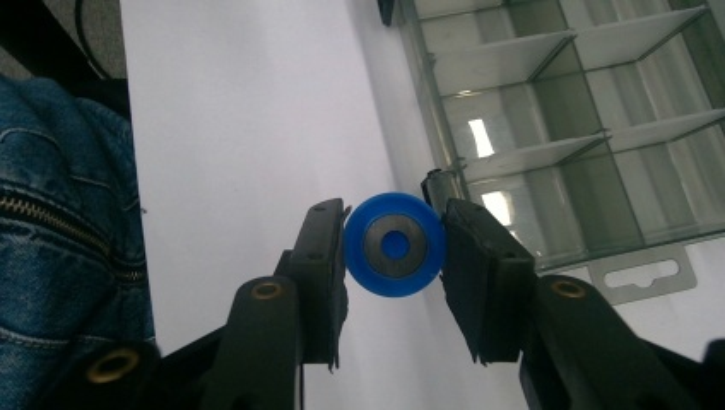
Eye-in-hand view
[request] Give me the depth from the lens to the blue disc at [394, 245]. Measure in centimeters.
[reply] 8.8 centimeters
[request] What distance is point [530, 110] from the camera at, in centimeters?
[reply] 19.9 centimeters
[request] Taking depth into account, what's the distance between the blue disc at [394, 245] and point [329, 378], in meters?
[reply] 0.114 meters
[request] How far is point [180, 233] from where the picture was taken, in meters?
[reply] 0.184 meters
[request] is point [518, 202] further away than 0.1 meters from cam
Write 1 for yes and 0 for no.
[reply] 1
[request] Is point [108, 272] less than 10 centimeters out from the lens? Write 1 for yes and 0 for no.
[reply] 0
